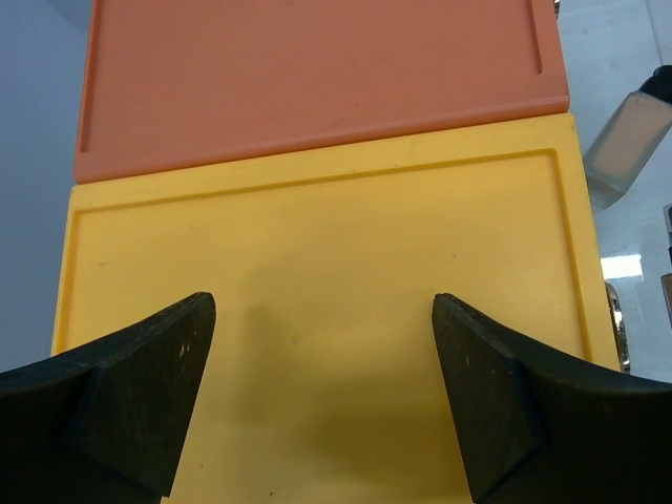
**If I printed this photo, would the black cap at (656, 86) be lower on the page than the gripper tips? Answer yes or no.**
No.

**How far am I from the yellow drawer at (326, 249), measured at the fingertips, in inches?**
1.1

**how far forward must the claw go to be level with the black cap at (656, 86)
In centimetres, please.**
17.0

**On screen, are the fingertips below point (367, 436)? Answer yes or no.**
No.

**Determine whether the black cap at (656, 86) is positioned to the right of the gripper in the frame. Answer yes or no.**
Yes.

